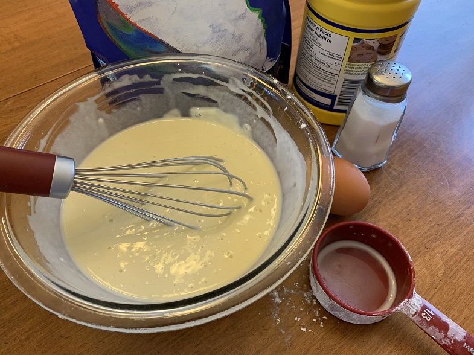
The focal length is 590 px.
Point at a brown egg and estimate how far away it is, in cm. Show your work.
Location: (349, 188)
Edges: (345, 160), (352, 214)
Span in the image = √((352 − 345)² + (214 − 160)²) = 54 px
Real span ≈ 4.2 cm
Depth = focal length × real span / span in the image = 590 × 4.2 / 54 = 45.9 cm
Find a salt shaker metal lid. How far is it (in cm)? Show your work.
Location: (387, 81)
Edges: (362, 85), (410, 78)
Span in the image = √((410 − 362)² + (85 − 78)²) = 49 px
Real span ≈ 3.7 cm
Depth = focal length × real span / span in the image = 590 × 3.7 / 49 = 44.6 cm
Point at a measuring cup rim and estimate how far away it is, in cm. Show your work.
Location: (333, 296)
Edges: (319, 238), (404, 300)
Span in the image = √((404 − 319)² + (300 − 238)²) = 105 px
Real span ≈ 7.5 cm
Depth = focal length × real span / span in the image = 590 × 7.5 / 105 = 42.1 cm
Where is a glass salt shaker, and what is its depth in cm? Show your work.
Location: (374, 116)
Edges: (354, 164), (396, 61)
Span in the image = √((396 − 354)² + (164 − 61)²) = 111 px
Real span ≈ 9.0 cm
Depth = focal length × real span / span in the image = 590 × 9.0 / 111 = 47.8 cm
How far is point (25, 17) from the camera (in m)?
0.620
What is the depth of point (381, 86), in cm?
44.1
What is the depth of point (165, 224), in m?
0.462
